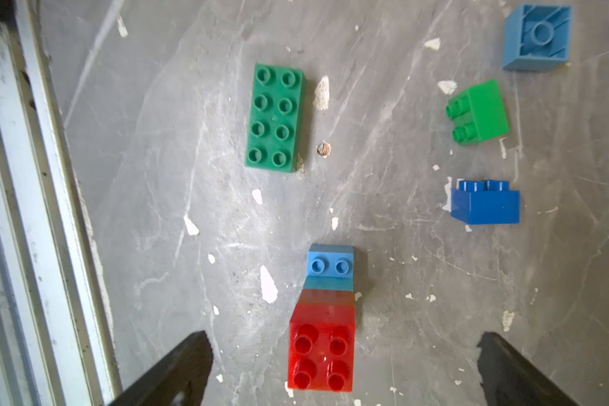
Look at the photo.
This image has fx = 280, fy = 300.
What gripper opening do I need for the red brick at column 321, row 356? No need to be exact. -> 3 cm
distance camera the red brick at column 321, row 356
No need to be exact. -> 13 cm
